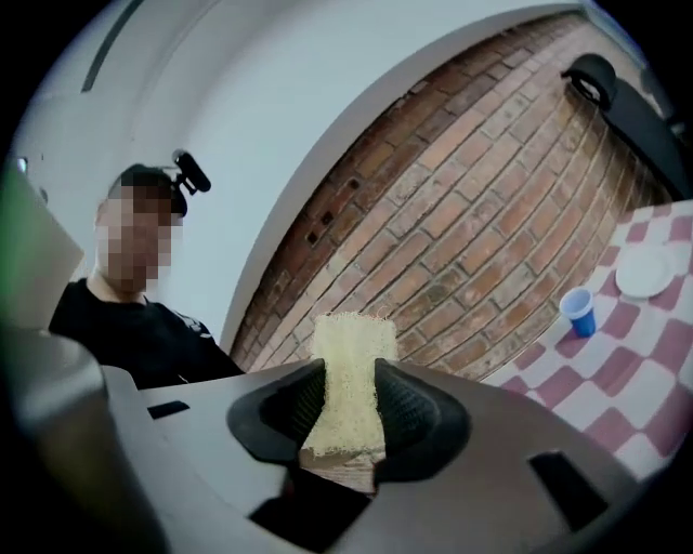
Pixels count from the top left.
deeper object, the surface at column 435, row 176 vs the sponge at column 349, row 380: the surface at column 435, row 176
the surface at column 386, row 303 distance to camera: 425 millimetres
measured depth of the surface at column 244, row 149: 358 millimetres
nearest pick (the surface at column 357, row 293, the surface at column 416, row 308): the surface at column 416, row 308
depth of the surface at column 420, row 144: 330 millimetres
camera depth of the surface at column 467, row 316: 343 millimetres
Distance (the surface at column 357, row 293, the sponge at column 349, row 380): 362 millimetres
